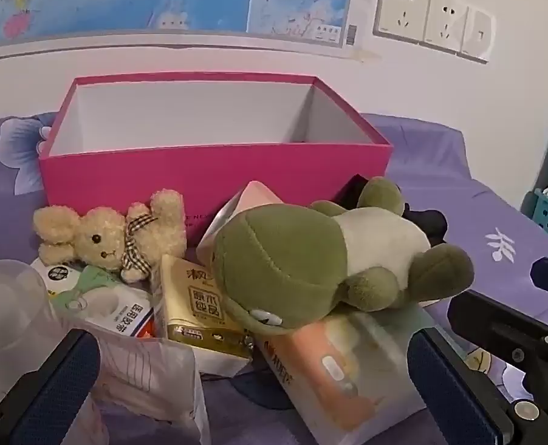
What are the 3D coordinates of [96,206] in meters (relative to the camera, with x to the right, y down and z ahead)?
(-0.131, -0.012, 0.256)

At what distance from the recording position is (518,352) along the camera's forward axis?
10.4 centimetres

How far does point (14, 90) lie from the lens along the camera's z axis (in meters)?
0.35

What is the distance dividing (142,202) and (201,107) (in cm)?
18.6

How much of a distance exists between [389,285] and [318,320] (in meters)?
0.04

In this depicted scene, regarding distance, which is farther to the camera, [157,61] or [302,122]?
[302,122]

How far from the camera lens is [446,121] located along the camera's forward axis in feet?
1.90

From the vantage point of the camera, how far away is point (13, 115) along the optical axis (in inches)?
14.24

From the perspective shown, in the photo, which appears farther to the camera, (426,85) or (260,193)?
(426,85)

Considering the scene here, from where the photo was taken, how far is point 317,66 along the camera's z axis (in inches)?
18.23

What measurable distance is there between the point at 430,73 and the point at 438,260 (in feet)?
1.53

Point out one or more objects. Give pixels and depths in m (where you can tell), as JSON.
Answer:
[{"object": "pink box", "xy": [215, 168], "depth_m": 0.269}, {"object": "crinkled plastic bag", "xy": [154, 380]}, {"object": "tissue pack", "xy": [349, 380], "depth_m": 0.162}]

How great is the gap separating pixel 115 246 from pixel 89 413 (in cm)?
13.2

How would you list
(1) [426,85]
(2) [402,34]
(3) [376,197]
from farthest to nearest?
(1) [426,85], (2) [402,34], (3) [376,197]

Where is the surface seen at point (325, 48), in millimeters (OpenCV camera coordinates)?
(69, -227, 451)

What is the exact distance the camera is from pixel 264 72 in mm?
446

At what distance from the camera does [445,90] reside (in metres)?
0.54

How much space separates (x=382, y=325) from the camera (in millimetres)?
190
